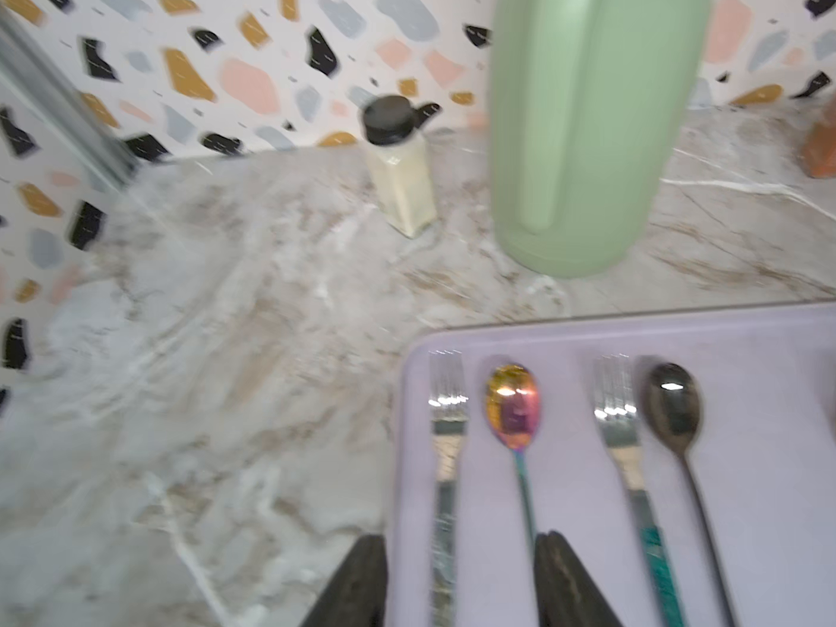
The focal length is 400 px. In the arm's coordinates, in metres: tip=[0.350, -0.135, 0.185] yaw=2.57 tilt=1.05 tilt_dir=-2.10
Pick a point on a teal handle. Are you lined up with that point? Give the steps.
Teal handle: pixel (639, 501)
Where the gripper would land, going straight down: (487, 581)
Offset right in the picture ≈ 0.096 m
Offset up in the picture ≈ 0.039 m
Picture right, in the arm's axes = (cos(yaw), sin(yaw)) = (cos(2.57), sin(2.57)) = (-0.841, 0.541)
Picture up, in the arm's axes = (-sin(yaw), cos(yaw)) = (-0.541, -0.841)
Move = offset right * picture right + offset up * picture up = 0.096 * (-0.841, 0.541) + 0.039 * (-0.541, -0.841) = (-0.102, 0.019) m
New position = tip + move = (0.350, -0.135) + (-0.102, 0.019) = (0.248, -0.116) m
Length of the move = sqrt((-0.102)^2 + 0.019^2) = 0.104 m
Lined up (within 0.02 m)? 0.104 >= 0.02, so no
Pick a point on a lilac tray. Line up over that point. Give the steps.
Lilac tray: pixel (833, 601)
Where the gripper would land, going straight down: (487, 581)
Offset right in the picture ≈ 0.192 m
Offset up in the picture ≈ -0.010 m
Picture right, in the arm's axes = (cos(yaw), sin(yaw)) = (cos(2.57), sin(2.57)) = (-0.841, 0.541)
Picture up, in the arm's axes = (-sin(yaw), cos(yaw)) = (-0.541, -0.841)
Move = offset right * picture right + offset up * picture up = 0.192 * (-0.841, 0.541) + (-0.010) * (-0.541, -0.841) = (-0.156, 0.112) m
New position = tip + move = (0.350, -0.135) + (-0.156, 0.112) = (0.194, -0.023) m
Length of the move = sqrt((-0.156)^2 + 0.112^2) = 0.192 m
Lined up before the move (within 0.02 m)? 0.192 >= 0.02, so no
